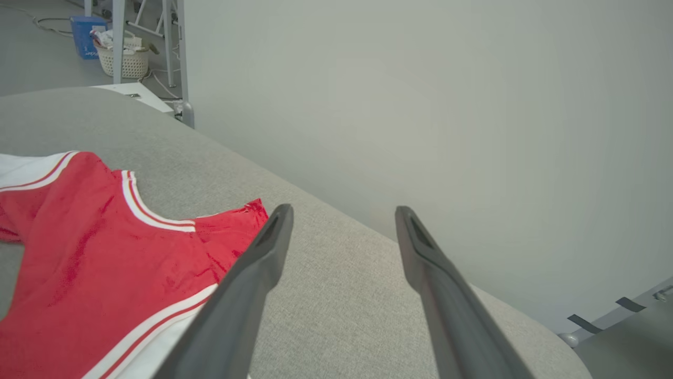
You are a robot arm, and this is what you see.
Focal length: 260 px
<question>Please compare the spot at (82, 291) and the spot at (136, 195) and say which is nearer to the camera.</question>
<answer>spot at (82, 291)</answer>
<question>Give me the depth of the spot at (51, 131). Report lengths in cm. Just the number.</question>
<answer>37.6</answer>
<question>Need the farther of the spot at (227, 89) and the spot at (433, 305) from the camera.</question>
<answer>spot at (227, 89)</answer>
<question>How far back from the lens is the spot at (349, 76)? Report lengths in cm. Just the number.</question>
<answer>51.3</answer>
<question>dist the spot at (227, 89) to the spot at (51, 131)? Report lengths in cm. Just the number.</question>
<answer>39.3</answer>
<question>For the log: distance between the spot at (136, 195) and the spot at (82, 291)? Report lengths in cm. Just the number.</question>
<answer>13.6</answer>
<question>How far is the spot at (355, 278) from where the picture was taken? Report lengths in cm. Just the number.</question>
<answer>33.7</answer>
